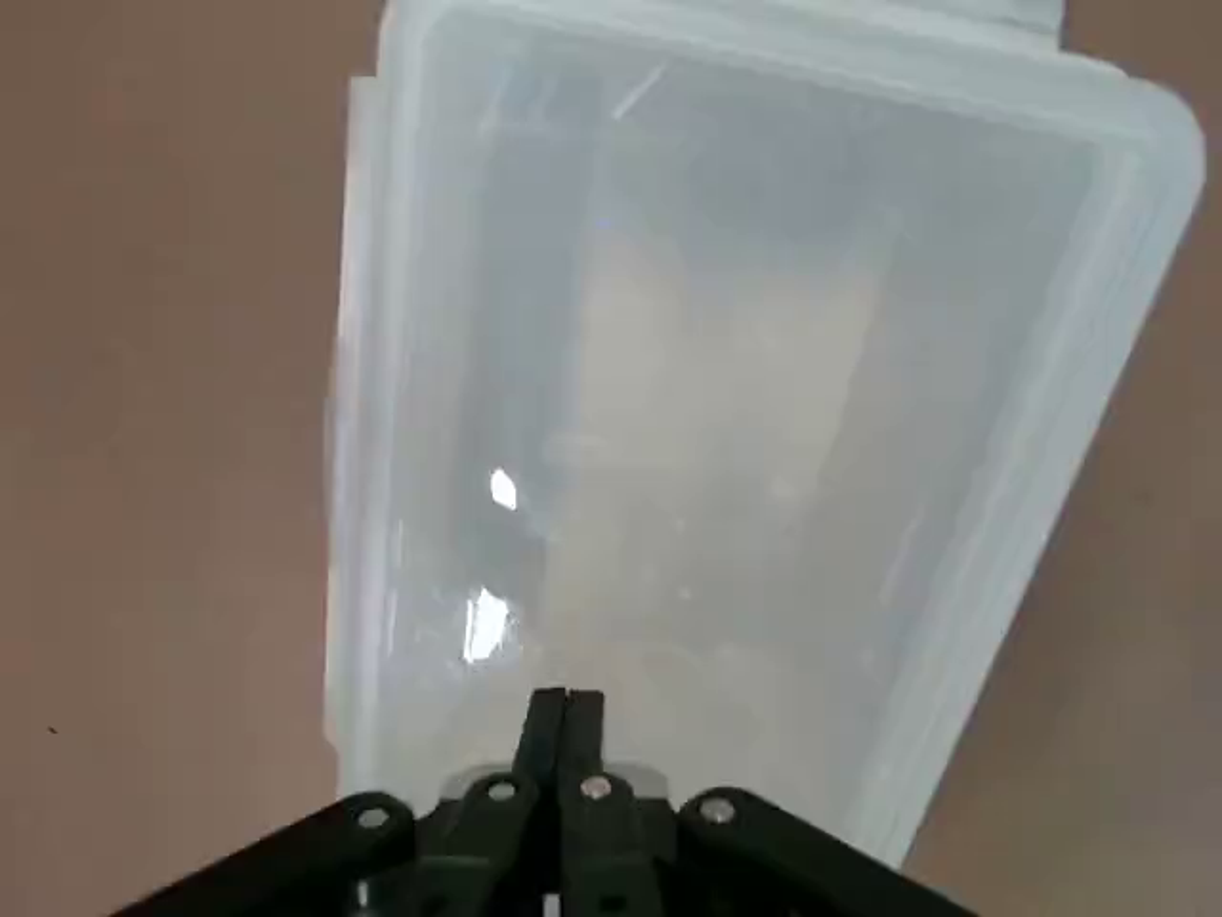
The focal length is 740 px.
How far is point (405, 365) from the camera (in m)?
0.274
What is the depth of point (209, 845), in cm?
37.3
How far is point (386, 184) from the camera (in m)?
0.251
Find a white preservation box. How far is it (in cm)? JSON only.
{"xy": [745, 310], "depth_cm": 26.0}
